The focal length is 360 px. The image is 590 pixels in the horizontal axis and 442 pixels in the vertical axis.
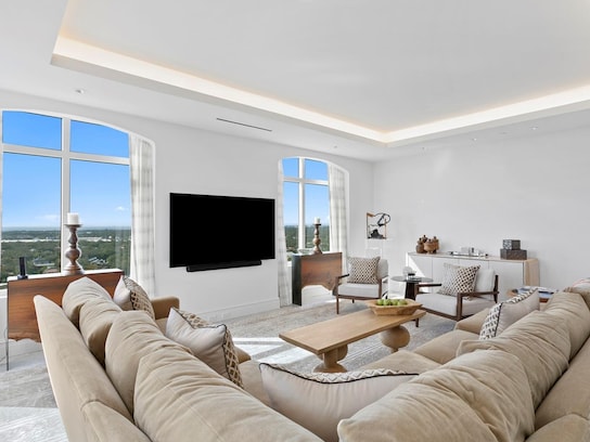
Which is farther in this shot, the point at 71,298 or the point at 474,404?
the point at 71,298

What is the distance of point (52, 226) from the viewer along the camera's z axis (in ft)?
13.6

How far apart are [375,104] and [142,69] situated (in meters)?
2.64

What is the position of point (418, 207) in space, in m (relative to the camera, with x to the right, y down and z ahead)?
(2.27, -0.25, 6.54)

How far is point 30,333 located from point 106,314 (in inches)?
90.8

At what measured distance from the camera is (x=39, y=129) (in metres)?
4.09

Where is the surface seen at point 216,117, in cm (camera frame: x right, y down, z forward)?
(-92, -122, 434)

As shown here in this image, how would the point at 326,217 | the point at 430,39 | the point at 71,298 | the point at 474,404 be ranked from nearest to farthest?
the point at 474,404
the point at 71,298
the point at 430,39
the point at 326,217

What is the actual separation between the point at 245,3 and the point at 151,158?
2678mm

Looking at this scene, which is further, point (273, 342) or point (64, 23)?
point (273, 342)

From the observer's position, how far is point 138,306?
257 cm

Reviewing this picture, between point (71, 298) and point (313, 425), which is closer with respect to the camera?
point (313, 425)

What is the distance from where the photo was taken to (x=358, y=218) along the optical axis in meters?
7.04

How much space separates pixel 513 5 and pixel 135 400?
3.11 meters

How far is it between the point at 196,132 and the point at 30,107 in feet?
5.72

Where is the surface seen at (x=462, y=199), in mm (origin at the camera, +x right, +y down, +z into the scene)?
(2803, -353, 5908)

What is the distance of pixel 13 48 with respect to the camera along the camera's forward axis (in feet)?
9.05

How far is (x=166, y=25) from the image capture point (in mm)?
2784

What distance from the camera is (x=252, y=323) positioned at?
4.78 m

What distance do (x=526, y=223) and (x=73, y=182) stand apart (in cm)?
603

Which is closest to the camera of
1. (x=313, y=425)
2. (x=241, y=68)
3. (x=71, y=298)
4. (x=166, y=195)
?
(x=313, y=425)

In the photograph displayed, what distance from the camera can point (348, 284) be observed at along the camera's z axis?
537 cm

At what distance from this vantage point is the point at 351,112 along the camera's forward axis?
15.8 ft
